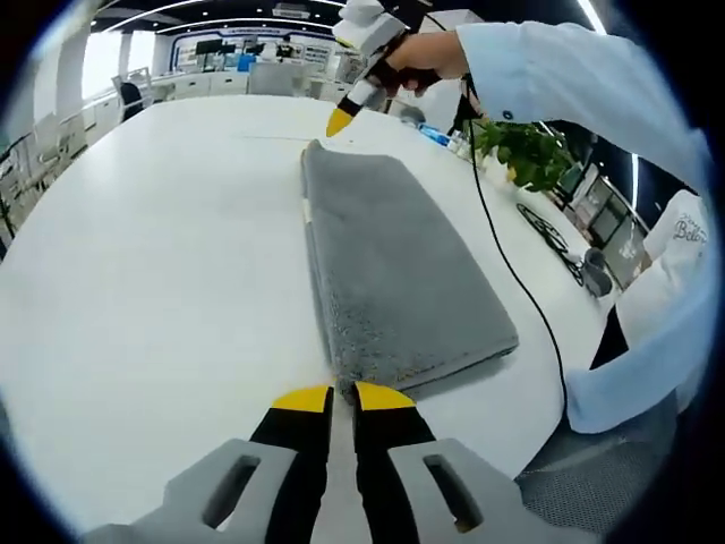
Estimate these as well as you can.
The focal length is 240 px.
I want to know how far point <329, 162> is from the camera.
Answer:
12.1 inches.
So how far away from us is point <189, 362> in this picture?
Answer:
4.6 inches.
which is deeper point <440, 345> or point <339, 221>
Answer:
Point <339, 221>.
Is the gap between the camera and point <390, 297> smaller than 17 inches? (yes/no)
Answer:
Yes.
